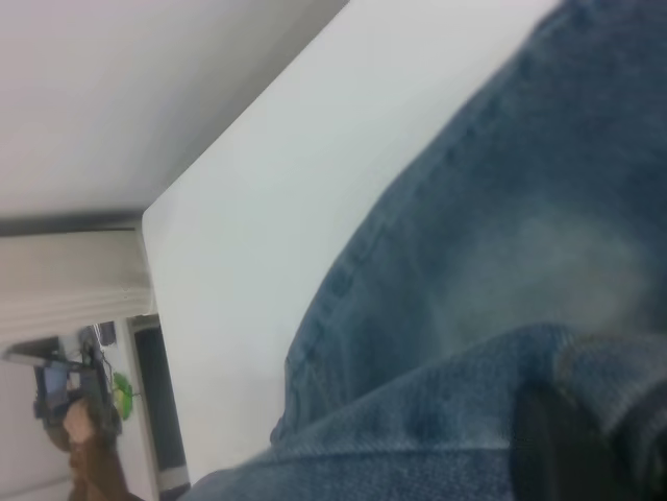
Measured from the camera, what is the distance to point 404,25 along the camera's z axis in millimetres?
369

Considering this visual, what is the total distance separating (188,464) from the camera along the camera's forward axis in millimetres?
855

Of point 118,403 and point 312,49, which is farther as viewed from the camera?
point 118,403

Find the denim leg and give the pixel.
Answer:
(490, 314)

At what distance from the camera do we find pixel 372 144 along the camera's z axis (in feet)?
1.335

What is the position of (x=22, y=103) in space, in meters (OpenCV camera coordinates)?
(-0.280, -0.140, 0.587)

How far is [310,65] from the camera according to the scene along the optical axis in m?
0.462

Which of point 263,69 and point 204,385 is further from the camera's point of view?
point 204,385

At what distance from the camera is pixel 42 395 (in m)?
2.499

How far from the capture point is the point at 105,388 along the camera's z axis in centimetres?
192.5

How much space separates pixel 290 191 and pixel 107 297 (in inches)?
21.85

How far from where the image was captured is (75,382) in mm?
2314

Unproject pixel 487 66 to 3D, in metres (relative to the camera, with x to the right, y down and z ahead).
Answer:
(0.079, -0.095, 0.318)

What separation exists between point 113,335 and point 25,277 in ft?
2.872

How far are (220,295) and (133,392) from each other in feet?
3.592

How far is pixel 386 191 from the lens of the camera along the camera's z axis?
1.272 ft

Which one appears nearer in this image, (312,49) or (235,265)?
(312,49)

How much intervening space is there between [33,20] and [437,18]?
30.0 centimetres
